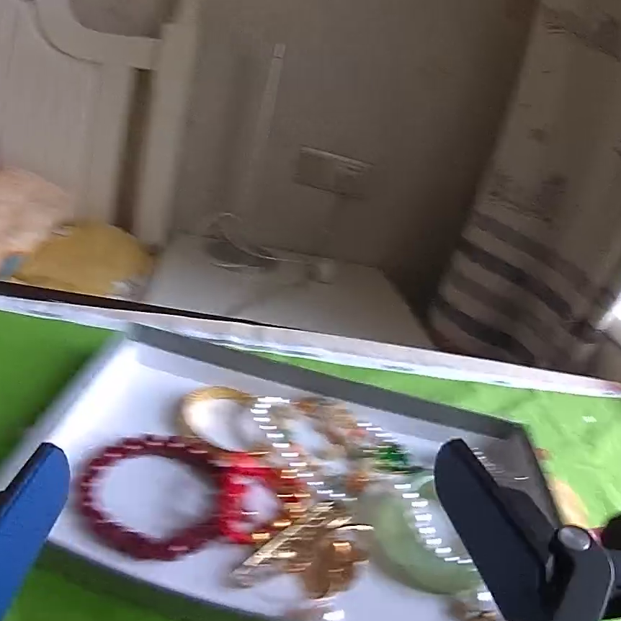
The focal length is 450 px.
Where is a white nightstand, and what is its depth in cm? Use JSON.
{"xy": [359, 305], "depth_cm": 84.8}
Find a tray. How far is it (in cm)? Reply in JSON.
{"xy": [131, 386], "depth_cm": 27.6}
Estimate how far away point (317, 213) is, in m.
1.006
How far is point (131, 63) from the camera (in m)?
0.795
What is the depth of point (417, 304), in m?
1.076
